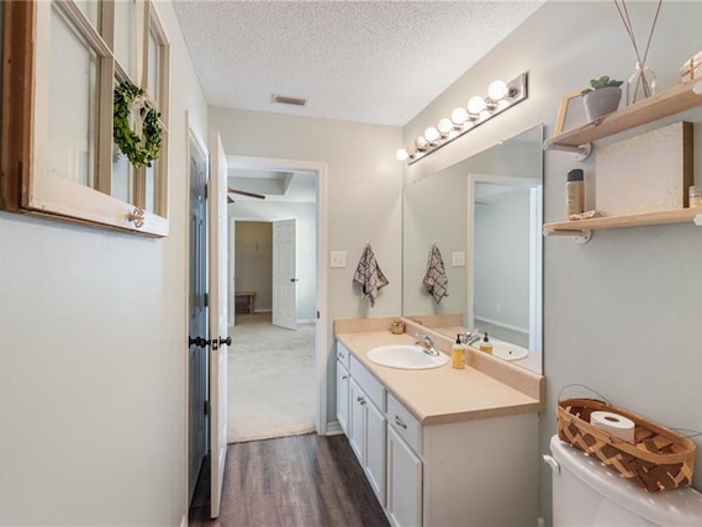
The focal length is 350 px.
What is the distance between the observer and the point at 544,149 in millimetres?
1427

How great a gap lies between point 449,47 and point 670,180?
1.23 metres

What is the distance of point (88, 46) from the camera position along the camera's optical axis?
2.37 feet

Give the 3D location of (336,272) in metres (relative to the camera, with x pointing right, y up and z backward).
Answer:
(-0.12, -0.07, -2.67)

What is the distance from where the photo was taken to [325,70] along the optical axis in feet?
6.58

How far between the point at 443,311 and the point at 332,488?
4.18 ft

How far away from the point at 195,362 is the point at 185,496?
0.68 metres

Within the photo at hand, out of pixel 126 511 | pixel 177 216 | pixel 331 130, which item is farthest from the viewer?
pixel 331 130

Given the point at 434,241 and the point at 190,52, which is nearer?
the point at 190,52

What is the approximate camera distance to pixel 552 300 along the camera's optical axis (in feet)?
4.87

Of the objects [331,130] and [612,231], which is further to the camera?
[331,130]

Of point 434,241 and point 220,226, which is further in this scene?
point 434,241

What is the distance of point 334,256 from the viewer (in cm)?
266

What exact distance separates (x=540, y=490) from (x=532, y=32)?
1.98m

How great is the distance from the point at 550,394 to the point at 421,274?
1242mm

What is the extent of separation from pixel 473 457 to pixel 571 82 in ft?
5.03

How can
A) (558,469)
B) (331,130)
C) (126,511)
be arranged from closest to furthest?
(126,511) < (558,469) < (331,130)

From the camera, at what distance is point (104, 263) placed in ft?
2.64

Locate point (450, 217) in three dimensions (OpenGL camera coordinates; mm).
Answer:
(640, 294, -2279)

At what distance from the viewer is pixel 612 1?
1.23m

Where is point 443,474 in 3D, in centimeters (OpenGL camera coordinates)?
(36, -83, -139)

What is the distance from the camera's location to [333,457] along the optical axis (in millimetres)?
2388

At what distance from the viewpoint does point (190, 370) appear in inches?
76.2
